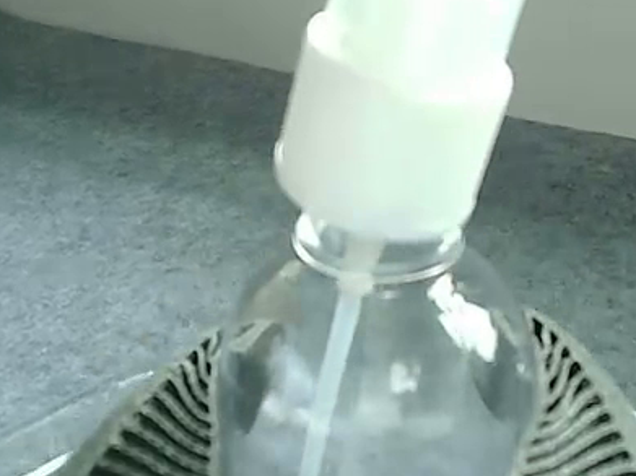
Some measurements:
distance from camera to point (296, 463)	3.6 inches
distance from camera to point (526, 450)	3.6 inches
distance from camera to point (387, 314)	3.4 inches
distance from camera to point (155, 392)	4.0 inches
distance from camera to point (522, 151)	18.2 inches
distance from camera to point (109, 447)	3.6 inches
